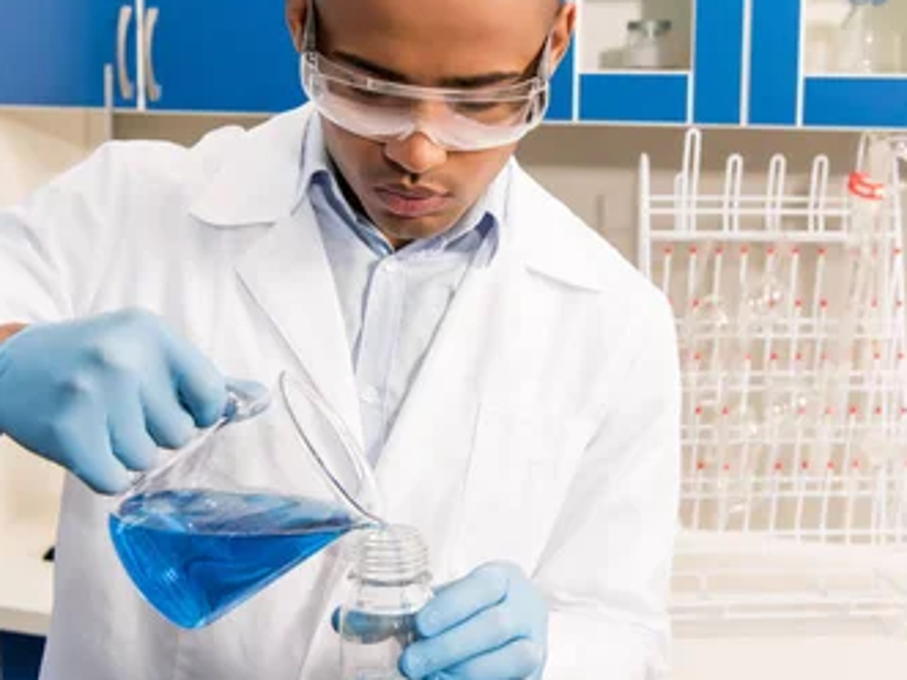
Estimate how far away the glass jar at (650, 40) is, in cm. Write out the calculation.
Opposite edges: (647, 18), (647, 69)
Actual span ~ 8.6 cm
Apparent span = 69 - 18 = 51 px
Focal length ~ 1350 px
Depth = focal length * actual span / apparent span = 1350 * 8.6 / 51 = 227.6 cm
